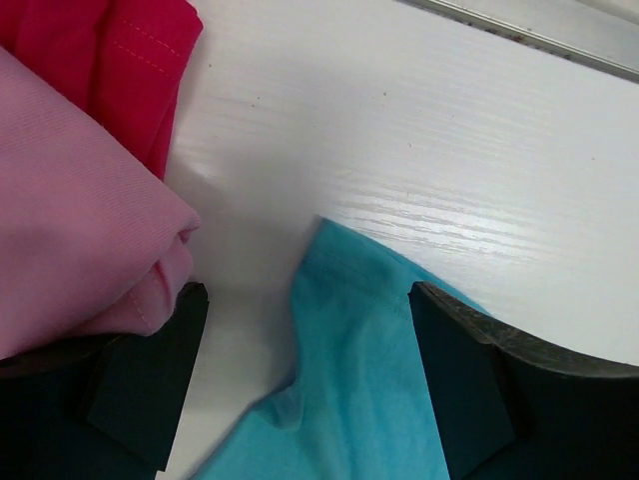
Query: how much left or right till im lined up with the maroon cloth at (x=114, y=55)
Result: left 2.2 inches
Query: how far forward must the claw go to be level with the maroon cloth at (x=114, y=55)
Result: 1.3 inches
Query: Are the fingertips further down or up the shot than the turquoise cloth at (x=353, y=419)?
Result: up
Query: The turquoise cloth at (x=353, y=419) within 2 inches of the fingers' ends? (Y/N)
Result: N
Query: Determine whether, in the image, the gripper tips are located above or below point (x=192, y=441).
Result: above
